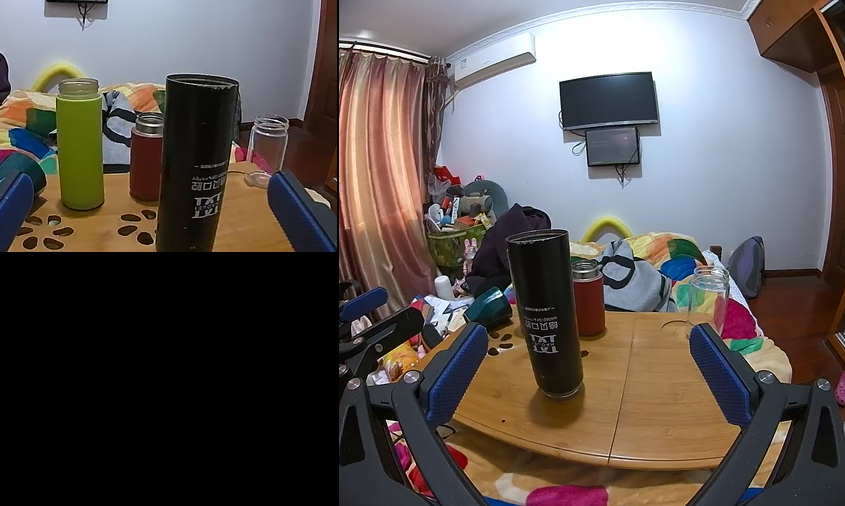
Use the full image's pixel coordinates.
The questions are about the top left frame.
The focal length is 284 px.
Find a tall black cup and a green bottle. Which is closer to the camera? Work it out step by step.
Tall black cup: at (194, 172), depth: about 22.8 cm
Green bottle: at (80, 145), depth: about 35.6 cm
Compare the depths: 22.8 < 35.6
Closer to the camera: tall black cup
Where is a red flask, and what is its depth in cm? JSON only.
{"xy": [146, 155], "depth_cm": 39.3}
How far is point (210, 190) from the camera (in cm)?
23.2
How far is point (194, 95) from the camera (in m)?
0.215
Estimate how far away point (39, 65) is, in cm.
180.6
